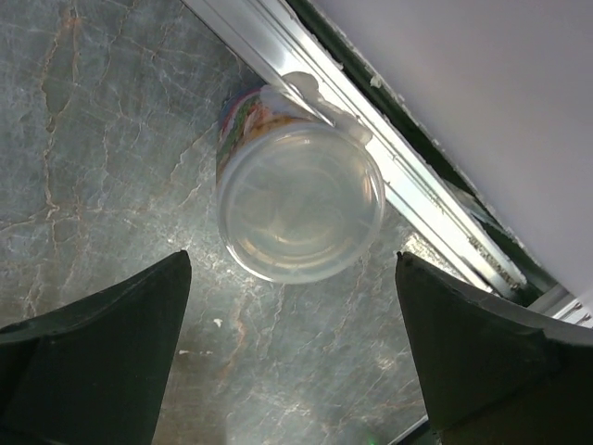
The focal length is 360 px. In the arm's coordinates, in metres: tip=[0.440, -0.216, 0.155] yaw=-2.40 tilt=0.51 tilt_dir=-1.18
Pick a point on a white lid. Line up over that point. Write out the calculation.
White lid: pixel (301, 192)
Going straight down, the gripper lands at: (292, 264)
Offset right in the image ≈ 0.004 m
Offset up in the image ≈ 0.032 m
Image right, in the arm's axes = (cos(yaw), sin(yaw)) = (cos(-2.40), sin(-2.40)) = (-0.737, -0.675)
Image up, in the arm's axes = (-sin(yaw), cos(yaw)) = (0.675, -0.737)
Move = offset right · image right + offset up · image up = 0.004 · (-0.737, -0.675) + 0.032 · (0.675, -0.737) = (0.019, -0.026) m
Target = tip + move = (0.440, -0.216) + (0.019, -0.026) = (0.459, -0.242) m
Length of the move = √(0.019² + (-0.026)²) = 0.032 m
Already lined up (within 0.02 m)? 0.032 ≥ 0.02, so no
